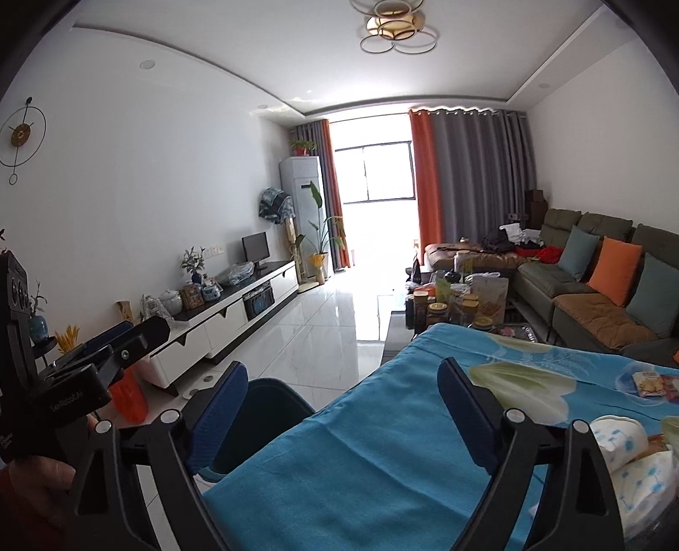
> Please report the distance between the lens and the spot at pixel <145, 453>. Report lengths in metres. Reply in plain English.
Around 0.05 m.
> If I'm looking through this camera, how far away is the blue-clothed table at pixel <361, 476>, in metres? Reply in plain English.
Roughly 0.18 m.
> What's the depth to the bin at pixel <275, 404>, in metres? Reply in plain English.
It's 0.40 m away.
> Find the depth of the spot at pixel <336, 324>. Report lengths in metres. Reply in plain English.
The depth is 2.19 m.
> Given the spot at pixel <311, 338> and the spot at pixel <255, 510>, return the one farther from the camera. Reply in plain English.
The spot at pixel <311, 338>.
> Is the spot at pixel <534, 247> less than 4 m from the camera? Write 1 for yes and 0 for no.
1
